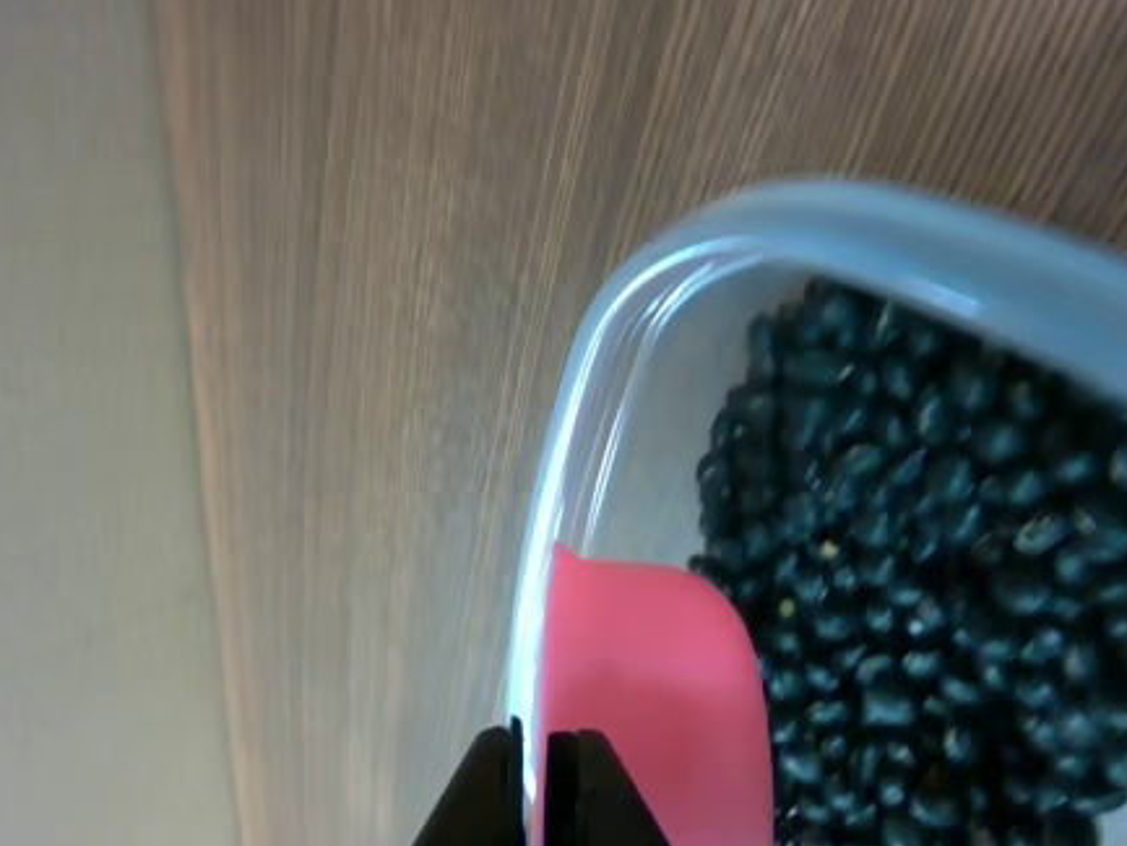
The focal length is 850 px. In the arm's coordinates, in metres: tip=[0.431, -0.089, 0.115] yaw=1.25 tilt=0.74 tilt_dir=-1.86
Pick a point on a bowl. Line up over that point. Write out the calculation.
Bowl: at (737, 256)
Where the gripper would land: (864, 503)
Offset right in the image ≈ -0.012 m
Offset up in the image ≈ 0.048 m
Image right, in the arm's axes = (cos(yaw), sin(yaw)) = (cos(1.25), sin(1.25)) = (0.315, 0.949)
Image up, in the arm's axes = (-sin(yaw), cos(yaw)) = (-0.949, 0.315)
Move = offset right × image right + offset up × image up = -0.012 × (0.315, 0.949) + 0.048 × (-0.949, 0.315) = (-0.049, 0.004) m
Target = tip + move = (0.431, -0.089) + (-0.049, 0.004) = (0.382, -0.085) m
Length of the move = √((-0.049)² + 0.004²) = 0.049 m
Lined up before moving (within 0.02 m)? 0.049 ≥ 0.02, so no
